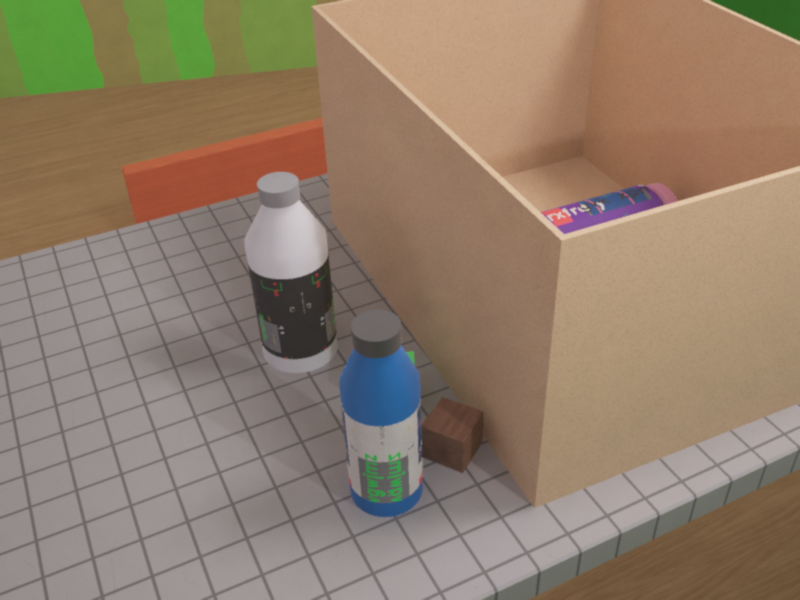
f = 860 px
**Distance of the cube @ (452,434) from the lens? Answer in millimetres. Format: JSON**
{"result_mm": 596}

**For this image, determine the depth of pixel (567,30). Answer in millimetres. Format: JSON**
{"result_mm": 858}

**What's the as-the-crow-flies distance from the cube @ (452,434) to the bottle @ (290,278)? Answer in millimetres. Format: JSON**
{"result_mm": 167}

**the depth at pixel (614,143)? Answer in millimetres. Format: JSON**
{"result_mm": 895}

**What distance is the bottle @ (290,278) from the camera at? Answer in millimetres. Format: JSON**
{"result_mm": 641}

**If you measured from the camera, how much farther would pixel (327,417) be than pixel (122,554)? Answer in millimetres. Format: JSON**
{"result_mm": 92}

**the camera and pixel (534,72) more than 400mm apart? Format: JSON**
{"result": true}

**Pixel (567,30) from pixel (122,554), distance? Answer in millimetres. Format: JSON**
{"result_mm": 631}

